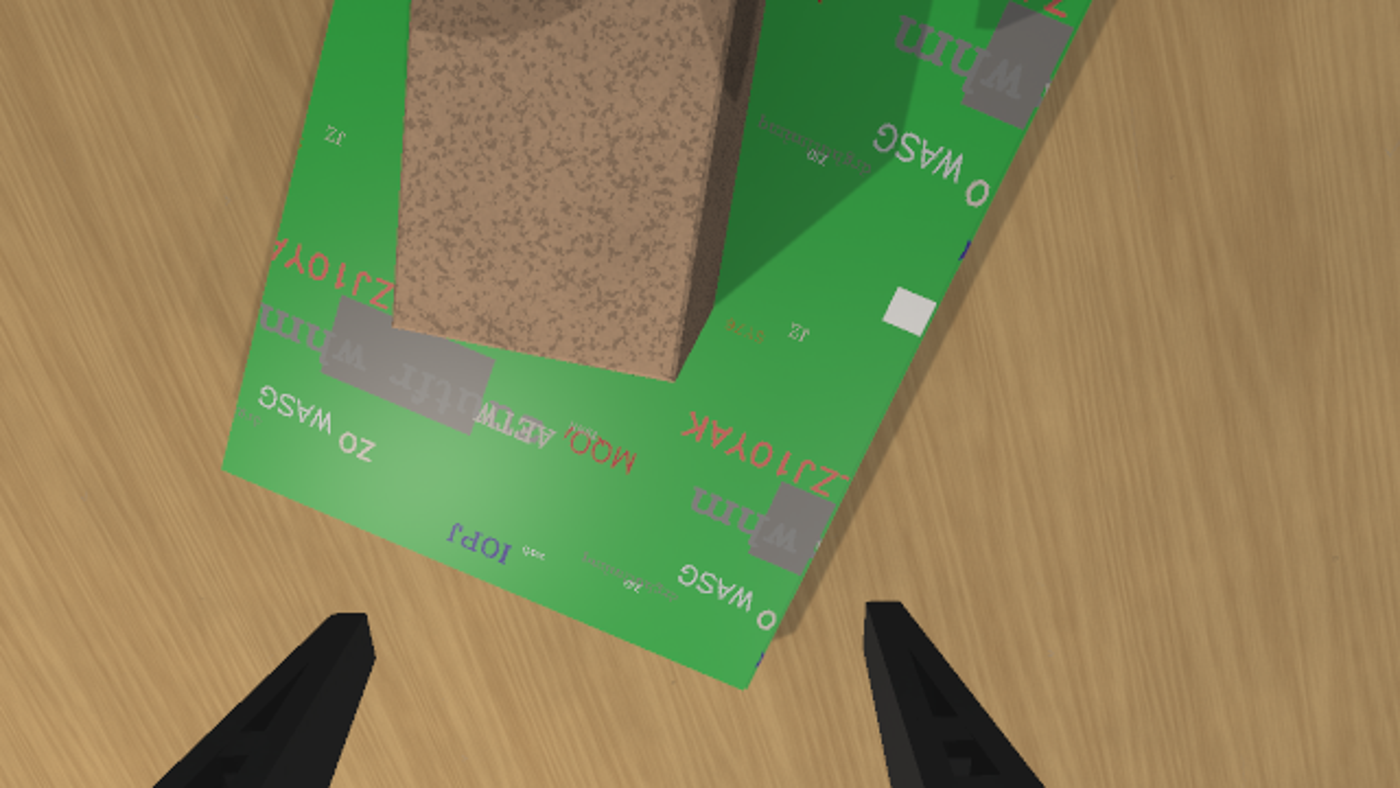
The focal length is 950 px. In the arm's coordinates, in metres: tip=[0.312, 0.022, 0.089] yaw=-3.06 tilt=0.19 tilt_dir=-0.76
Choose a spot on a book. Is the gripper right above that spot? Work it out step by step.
Book: at (764, 388)
Spot straight below the gripper: (722, 359)
Error right in the image ≈ 0.008 m
Error up in the image ≈ -0.007 m
Image right, in the arm's axes = (cos(yaw), sin(yaw)) = (cos(-3.06), sin(-3.06)) = (-0.997, -0.082)
Image up, in the arm's axes = (-sin(yaw), cos(yaw)) = (0.082, -0.997)
Move = error right × image right + error up × image up = 0.008 × (-0.997, -0.082) + (-0.007) × (0.082, -0.997) = (-0.009, 0.006) m
Target = tip + move = (0.312, 0.022) + (-0.009, 0.006) = (0.303, 0.028) m
Length of the move = √((-0.009)² + 0.006²) = 0.011 m
Lined up (within 0.02 m)? 0.011 < 0.02, so yes
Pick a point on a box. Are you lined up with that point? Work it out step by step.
Box: at (572, 174)
Spot straight below the gripper: (722, 359)
Error right in the image ≈ -0.015 m
Error up in the image ≈ 0.044 m
Image right, in the arm's axes = (cos(yaw), sin(yaw)) = (cos(-3.06), sin(-3.06)) = (-0.997, -0.082)
Image up, in the arm's axes = (-sin(yaw), cos(yaw)) = (0.082, -0.997)
Move = error right × image right + error up × image up = -0.015 × (-0.997, -0.082) + 0.044 × (0.082, -0.997) = (0.019, -0.043) m
Target = tip + move = (0.312, 0.022) + (0.019, -0.043) = (0.331, -0.021) m
Length of the move = √(0.019² + (-0.043)²) = 0.047 m
Lined up (within 0.02 m)? 0.047 ≥ 0.02, so no
